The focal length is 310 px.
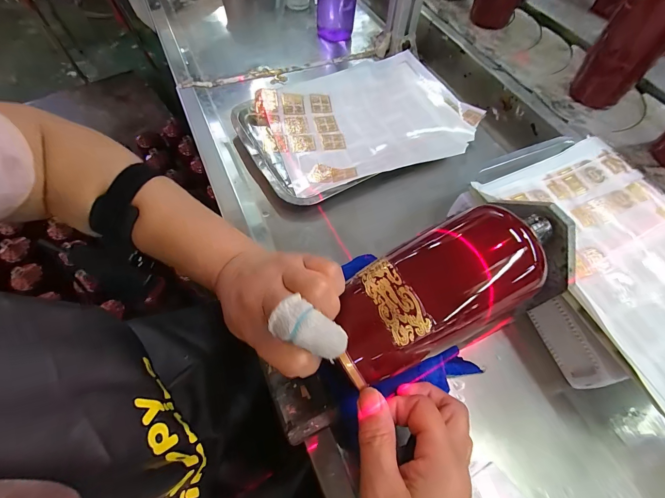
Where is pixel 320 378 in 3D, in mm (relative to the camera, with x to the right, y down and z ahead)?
(-10, 115, 274)

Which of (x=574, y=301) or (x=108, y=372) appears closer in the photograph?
(x=108, y=372)

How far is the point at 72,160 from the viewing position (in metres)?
0.268

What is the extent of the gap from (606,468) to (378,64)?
0.601 m

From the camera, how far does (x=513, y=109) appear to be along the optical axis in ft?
1.578

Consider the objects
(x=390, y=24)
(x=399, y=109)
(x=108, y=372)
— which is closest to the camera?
(x=108, y=372)

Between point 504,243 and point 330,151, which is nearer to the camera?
point 504,243

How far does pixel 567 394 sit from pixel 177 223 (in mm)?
410

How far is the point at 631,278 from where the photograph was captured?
12.14 inches

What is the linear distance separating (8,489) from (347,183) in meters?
0.352

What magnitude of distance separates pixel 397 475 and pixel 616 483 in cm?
24.0

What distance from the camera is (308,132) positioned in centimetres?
45.5

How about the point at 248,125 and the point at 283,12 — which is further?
the point at 283,12

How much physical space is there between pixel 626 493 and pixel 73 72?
2.247 m

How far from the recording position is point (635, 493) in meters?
0.258

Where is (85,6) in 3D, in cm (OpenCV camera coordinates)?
(-122.9, -120.9, 154.4)

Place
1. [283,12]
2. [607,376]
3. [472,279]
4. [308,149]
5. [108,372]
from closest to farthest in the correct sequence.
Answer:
1. [108,372]
2. [472,279]
3. [607,376]
4. [308,149]
5. [283,12]

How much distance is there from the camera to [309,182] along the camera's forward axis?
0.404m

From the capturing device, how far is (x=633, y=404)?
291mm

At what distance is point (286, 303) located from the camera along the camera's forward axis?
0.557ft

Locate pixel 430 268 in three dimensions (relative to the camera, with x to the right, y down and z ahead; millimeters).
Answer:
(74, 15, 233)

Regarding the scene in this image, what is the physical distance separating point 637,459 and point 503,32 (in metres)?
0.675

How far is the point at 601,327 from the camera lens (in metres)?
0.258
